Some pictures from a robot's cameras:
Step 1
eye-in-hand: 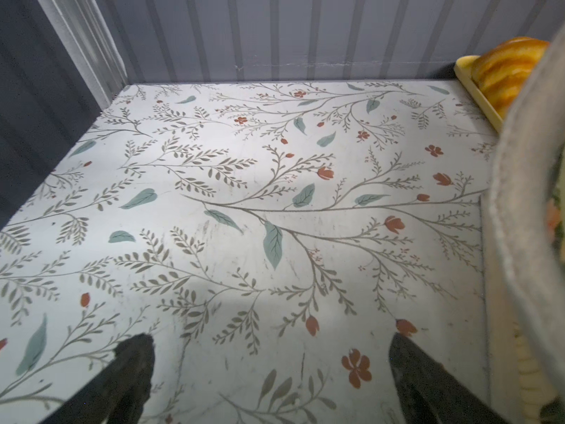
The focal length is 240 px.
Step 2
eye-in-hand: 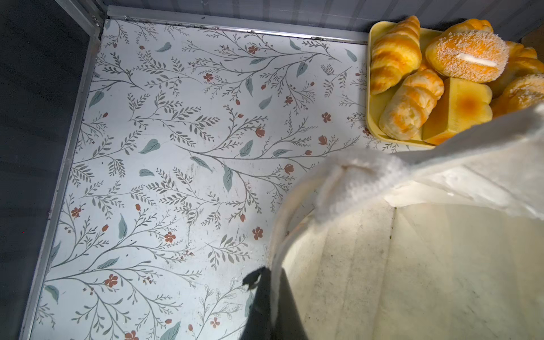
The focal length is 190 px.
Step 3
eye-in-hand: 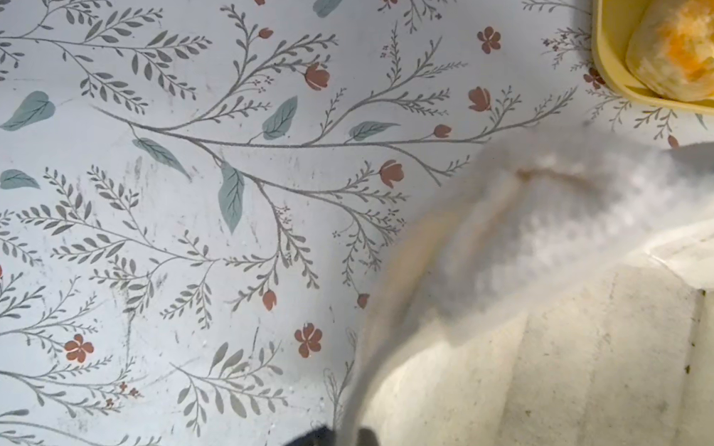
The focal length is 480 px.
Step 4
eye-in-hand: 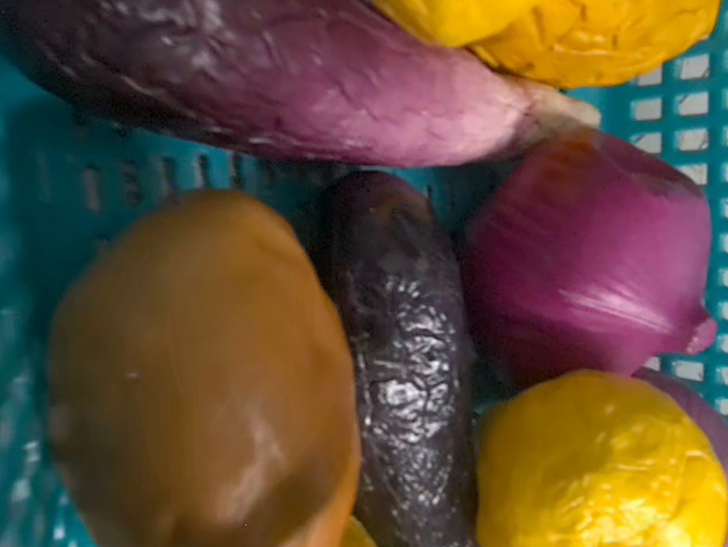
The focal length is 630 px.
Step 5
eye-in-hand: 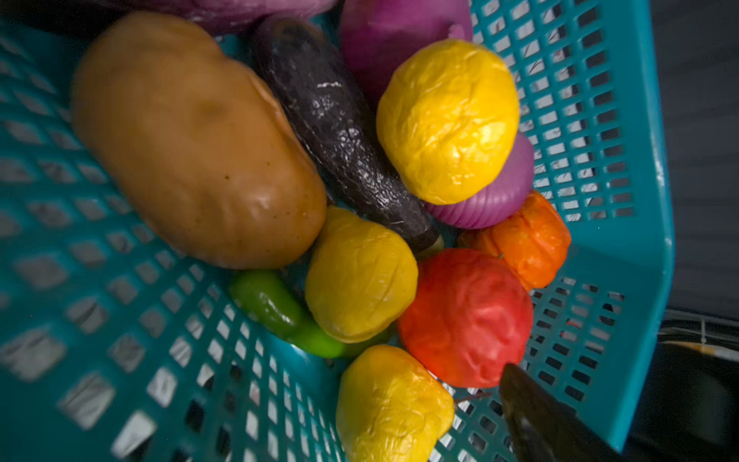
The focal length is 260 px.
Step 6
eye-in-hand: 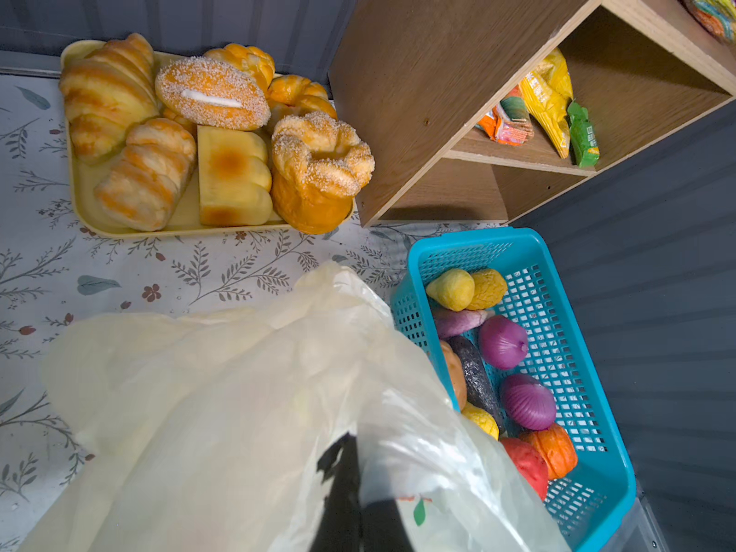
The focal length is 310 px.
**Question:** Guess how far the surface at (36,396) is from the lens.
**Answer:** 9.7 in

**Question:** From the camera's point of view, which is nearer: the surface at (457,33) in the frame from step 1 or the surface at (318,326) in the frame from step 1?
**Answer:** the surface at (318,326) in the frame from step 1

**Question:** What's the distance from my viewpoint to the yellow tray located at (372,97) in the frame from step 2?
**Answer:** 13.2 in

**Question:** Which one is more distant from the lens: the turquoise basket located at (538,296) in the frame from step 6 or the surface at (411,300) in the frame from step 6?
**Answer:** the turquoise basket located at (538,296) in the frame from step 6

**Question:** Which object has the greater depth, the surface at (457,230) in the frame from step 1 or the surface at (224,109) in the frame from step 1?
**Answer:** the surface at (224,109) in the frame from step 1

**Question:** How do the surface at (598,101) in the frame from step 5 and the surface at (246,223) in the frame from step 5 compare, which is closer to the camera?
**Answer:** the surface at (246,223) in the frame from step 5

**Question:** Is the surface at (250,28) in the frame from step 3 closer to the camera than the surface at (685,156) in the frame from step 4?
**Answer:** no

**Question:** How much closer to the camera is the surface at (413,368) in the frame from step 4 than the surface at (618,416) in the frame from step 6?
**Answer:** 17.7 in

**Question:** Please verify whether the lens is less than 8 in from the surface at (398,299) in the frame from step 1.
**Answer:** yes

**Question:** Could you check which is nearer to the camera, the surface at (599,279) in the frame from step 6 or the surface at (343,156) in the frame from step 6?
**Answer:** the surface at (343,156) in the frame from step 6

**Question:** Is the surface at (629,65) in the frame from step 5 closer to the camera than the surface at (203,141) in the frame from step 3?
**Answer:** yes

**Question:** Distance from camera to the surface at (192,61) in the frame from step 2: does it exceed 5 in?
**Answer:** yes

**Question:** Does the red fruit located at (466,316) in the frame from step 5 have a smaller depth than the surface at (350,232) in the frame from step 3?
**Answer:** yes

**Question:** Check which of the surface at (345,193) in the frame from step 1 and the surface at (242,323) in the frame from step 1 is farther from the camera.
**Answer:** the surface at (345,193) in the frame from step 1

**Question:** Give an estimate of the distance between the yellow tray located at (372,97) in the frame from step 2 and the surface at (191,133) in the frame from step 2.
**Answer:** 12.3 in

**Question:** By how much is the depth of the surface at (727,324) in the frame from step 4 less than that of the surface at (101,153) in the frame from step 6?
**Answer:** 3.0 in

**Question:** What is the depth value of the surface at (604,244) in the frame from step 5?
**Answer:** 7.8 in

